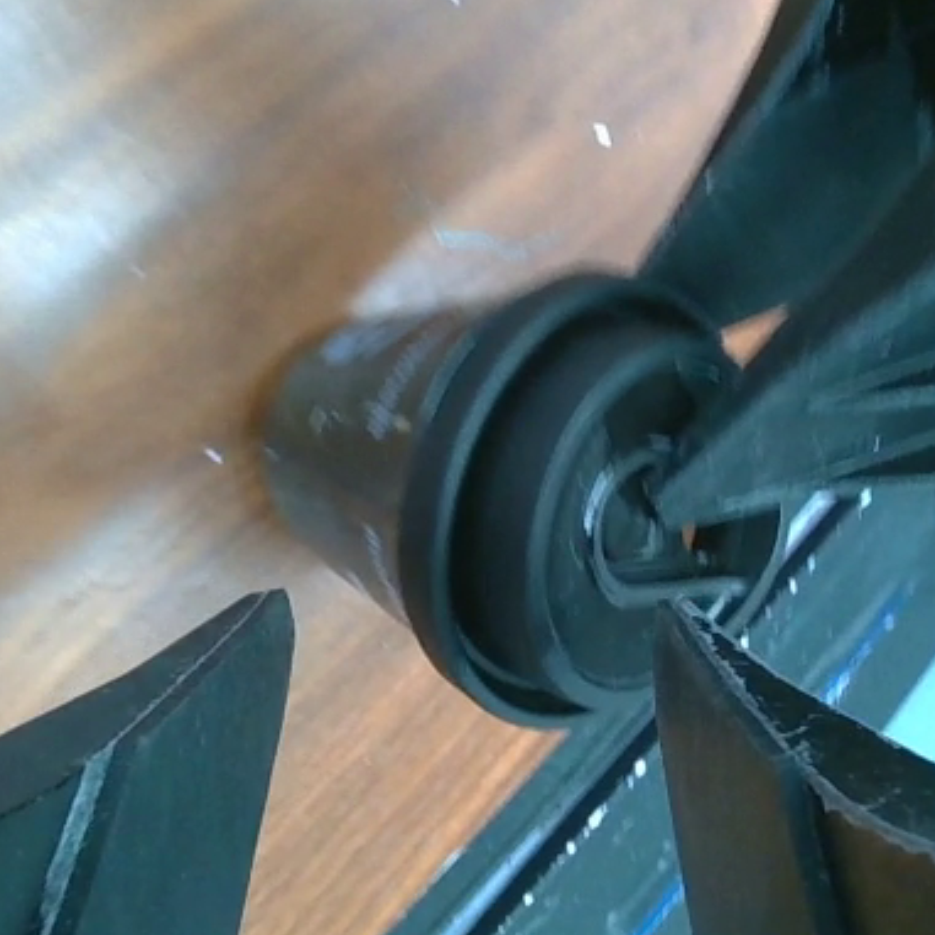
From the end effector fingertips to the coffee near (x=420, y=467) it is 2.5 cm.
